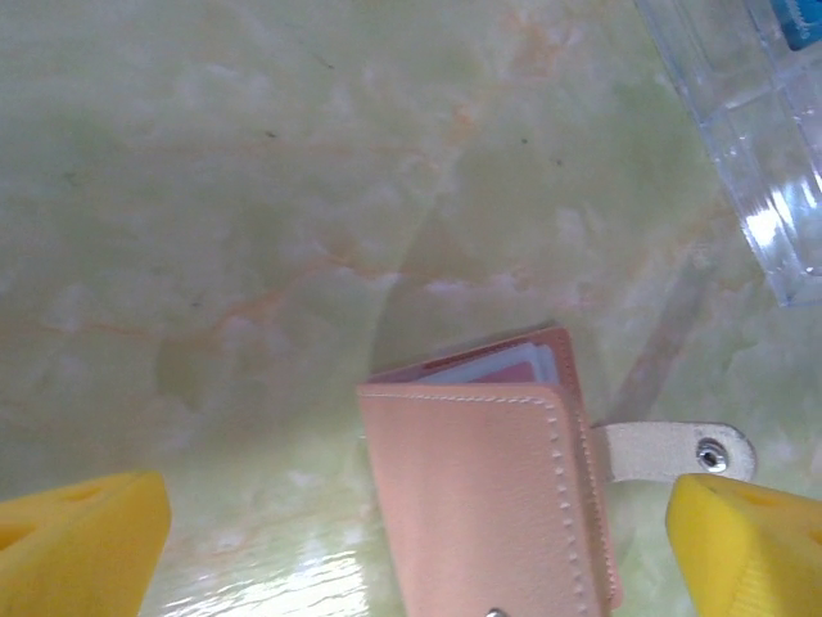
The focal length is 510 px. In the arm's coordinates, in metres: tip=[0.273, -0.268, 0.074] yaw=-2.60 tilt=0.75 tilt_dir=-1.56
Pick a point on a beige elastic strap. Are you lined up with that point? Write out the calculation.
Beige elastic strap: pixel (635, 450)
Spot straight below the gripper: (330, 429)
Gap right in the picture ≈ 0.113 m
Gap up in the picture ≈ -0.011 m
Picture right, in the arm's axes = (cos(yaw), sin(yaw)) = (cos(-2.60), sin(-2.60)) = (-0.857, -0.516)
Picture up, in the arm's axes = (-sin(yaw), cos(yaw)) = (0.516, -0.857)
Move = gap right × picture right + gap up × picture up = 0.113 × (-0.857, -0.516) + (-0.011) × (0.516, -0.857) = (-0.103, -0.049) m
Target = tip + move = (0.273, -0.268) + (-0.103, -0.049) = (0.170, -0.317) m
Distance to move = √((-0.103)² + (-0.049)²) = 0.114 m
Lined up (within 0.02 m)? 0.114 ≥ 0.02, so no
